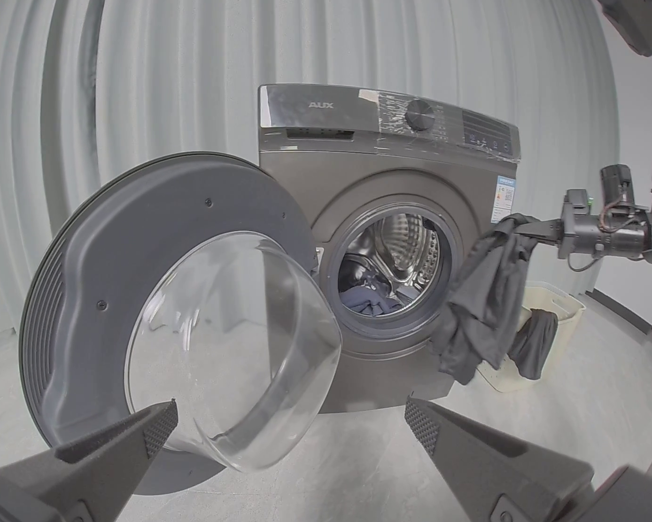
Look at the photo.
Operator: Tell me the distance from the viewpoint to the point at 315,115. Report lengths in centimetres. Reply in plain English.
Robot: Roughly 39.0 centimeters from the viewpoint.
Operator: Is the point at 127,267 out past 7 centimeters from the camera?
Robot: Yes.
Operator: What is the direct line distance between the point at 264,501 and the point at 106,410? Report lengths in centimetres. Reply in plain English.
Robot: roughly 51.1 centimeters
Operator: I need to know which of the point at 372,138 and the point at 106,410 is farther from the camera. Reply in plain English.
Robot: The point at 372,138 is further away.
Operator: Find the distance between the point at 393,81 and the camera. Report lengths in centimetres. Reply in plain English.
Robot: The point at 393,81 sits about 84.9 centimeters away.
Operator: Camera distance of the point at 264,501? Report lengths in centimetres. Reply in plain English.
Robot: Its depth is about 39.4 centimeters.
